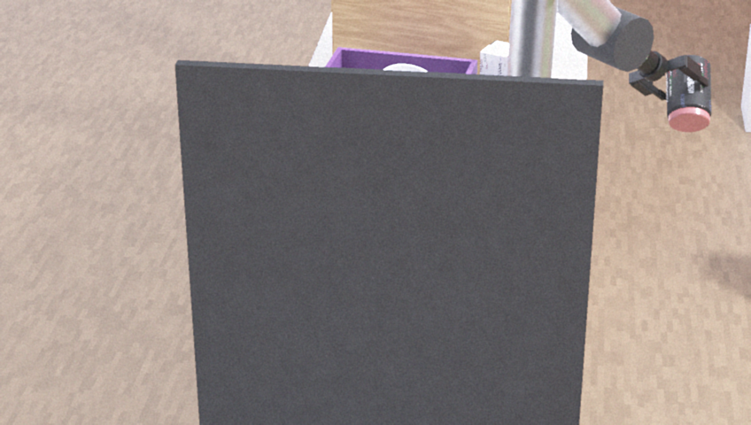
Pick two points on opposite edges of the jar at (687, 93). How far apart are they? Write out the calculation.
Actual size ≈ 8.3 cm
Opposite edges: (667, 93), (710, 93)
Apparent size = 710 − 667 = 43 px
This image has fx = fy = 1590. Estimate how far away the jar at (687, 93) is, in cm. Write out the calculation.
Distance = focal length × actual size / apparent size = 1590 × 8.3 / 43 = 306.9 cm
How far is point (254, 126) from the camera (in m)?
2.513
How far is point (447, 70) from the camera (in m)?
3.314
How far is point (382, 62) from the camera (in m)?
3.342
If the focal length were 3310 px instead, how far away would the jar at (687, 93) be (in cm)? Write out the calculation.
Distance = focal length × actual size / apparent size = 3310 × 8.3 / 43 = 638.9 cm
